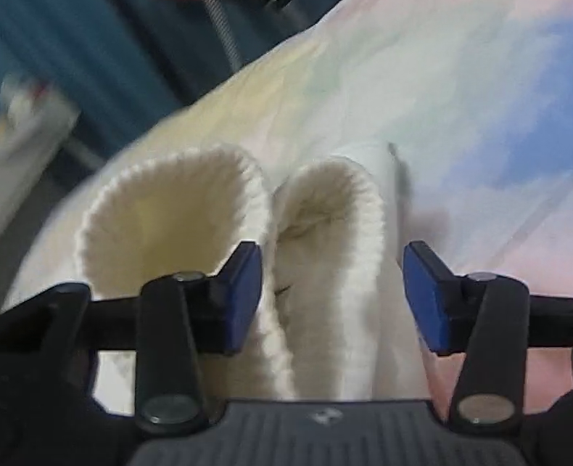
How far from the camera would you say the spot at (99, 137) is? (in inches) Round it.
82 in
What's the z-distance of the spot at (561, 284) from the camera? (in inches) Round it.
8 in
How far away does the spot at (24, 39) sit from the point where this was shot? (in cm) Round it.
182 cm
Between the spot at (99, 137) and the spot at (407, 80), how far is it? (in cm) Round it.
193 cm
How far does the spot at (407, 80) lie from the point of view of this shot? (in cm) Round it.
37 cm
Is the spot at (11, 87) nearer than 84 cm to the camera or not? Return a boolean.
False
